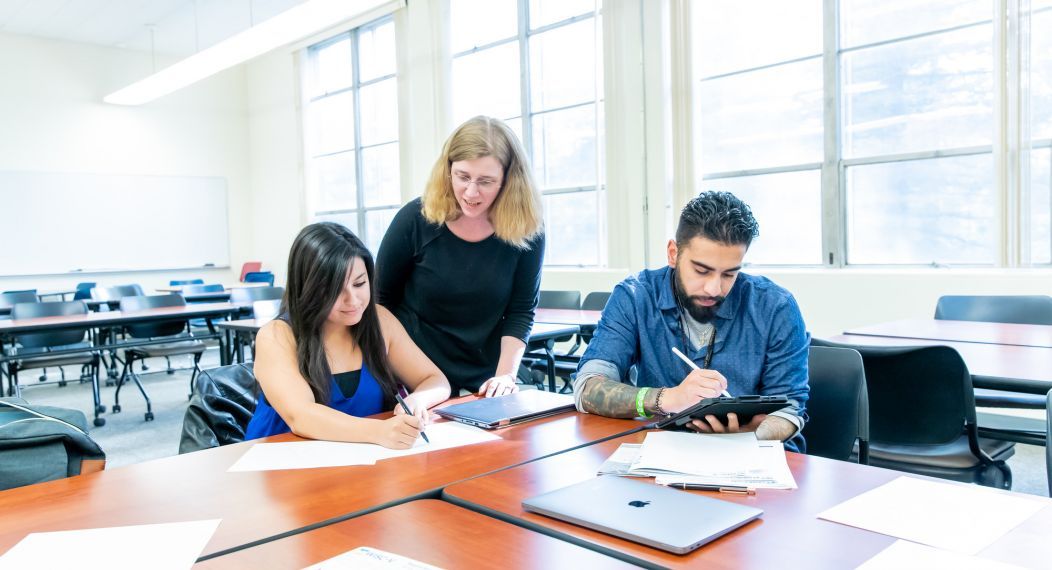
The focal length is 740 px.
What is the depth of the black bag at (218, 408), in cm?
186.5
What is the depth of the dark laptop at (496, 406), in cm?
177.2
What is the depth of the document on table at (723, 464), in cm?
128.0
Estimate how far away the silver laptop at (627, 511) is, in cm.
103.6
